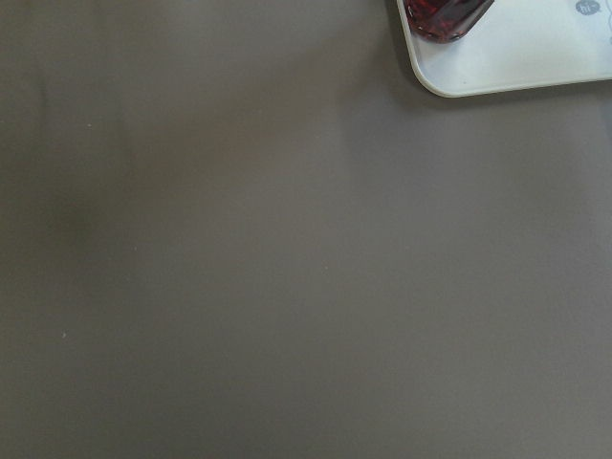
Judging by eye, pixel x=299, y=348 is 34 cm from the camera.
Comparing pixel x=340, y=418 with pixel x=545, y=146, the object at greater depth is pixel x=545, y=146.
Comparing pixel x=76, y=216 with pixel x=575, y=273, the object at greater depth is pixel x=575, y=273.
The camera sees pixel x=179, y=245 at a depth of 33 cm.
The depth of pixel x=104, y=128 is 34 cm.
